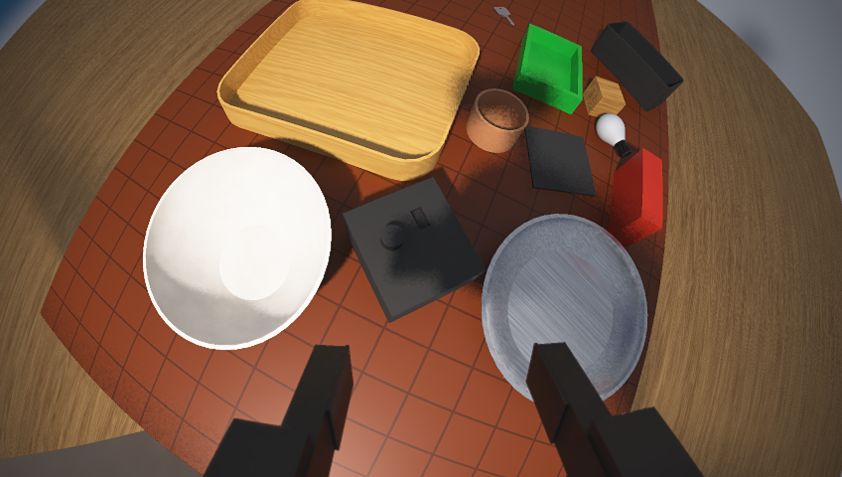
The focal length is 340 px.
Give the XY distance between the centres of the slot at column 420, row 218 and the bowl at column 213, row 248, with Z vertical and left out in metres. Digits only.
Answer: 0.142
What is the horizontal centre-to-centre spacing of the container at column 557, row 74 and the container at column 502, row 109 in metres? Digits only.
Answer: 0.147
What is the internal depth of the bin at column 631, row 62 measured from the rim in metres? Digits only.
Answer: 0.058
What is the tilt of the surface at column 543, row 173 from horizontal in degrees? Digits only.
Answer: 0
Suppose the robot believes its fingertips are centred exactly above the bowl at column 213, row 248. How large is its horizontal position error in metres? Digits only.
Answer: 0.152
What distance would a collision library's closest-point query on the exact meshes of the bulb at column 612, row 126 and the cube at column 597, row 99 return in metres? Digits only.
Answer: 0.013
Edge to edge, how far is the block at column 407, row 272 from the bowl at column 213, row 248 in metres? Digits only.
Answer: 0.013
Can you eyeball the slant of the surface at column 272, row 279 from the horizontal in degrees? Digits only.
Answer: 0
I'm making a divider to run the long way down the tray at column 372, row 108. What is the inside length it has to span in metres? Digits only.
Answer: 0.241
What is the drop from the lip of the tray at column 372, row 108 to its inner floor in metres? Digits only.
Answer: 0.031
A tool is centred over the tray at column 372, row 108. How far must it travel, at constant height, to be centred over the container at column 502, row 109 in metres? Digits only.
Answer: 0.165
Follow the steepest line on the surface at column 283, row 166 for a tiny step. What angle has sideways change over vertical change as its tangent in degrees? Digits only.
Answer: 18
